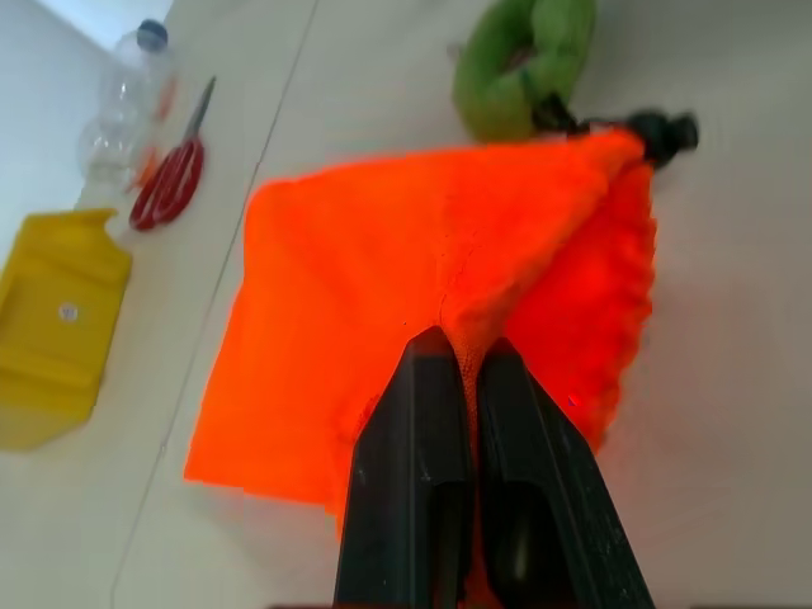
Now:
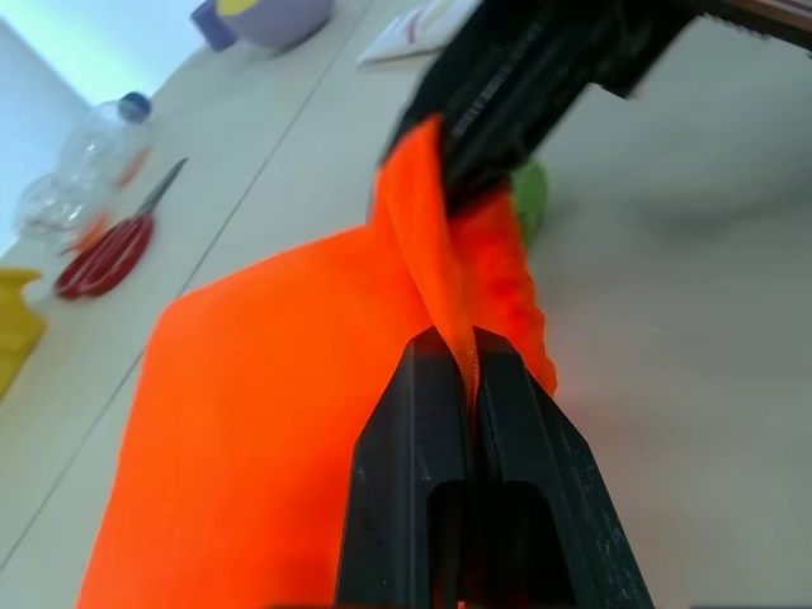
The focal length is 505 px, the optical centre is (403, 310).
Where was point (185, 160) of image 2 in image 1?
[215, 78]
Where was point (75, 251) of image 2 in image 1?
[138, 187]
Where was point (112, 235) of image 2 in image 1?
[167, 164]
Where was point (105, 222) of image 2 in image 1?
[157, 154]
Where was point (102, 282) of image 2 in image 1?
[171, 208]
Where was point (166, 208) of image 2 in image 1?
[210, 129]
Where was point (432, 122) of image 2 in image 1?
moved
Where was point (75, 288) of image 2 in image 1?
[150, 218]
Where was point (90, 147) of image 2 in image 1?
[123, 87]
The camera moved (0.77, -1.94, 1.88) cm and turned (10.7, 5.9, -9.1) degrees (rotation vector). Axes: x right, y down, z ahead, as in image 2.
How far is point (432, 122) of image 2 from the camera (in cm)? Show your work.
Same point in image 1: it moved, so can't triangulate
Depth: about 10.7 cm
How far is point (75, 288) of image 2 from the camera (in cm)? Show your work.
Same point in image 1: (150, 218)
Lens distortion: small
With the camera's turn undone = (150, 218) rotated by (-10.7, -5.9, 9.1) degrees = (100, 266)
Shift in x = 100 - 75 = 25 px
Pixels from centre = 100 - 403 = -303 px
Depth = (focal length * move right - pixels from centre * move ahead) / shift = (505 * 0.77 - (-303) * 1.88) / 25 = (388.85 - (-569.64)) / 25 = 958.49 / 25 = 38.3 cm
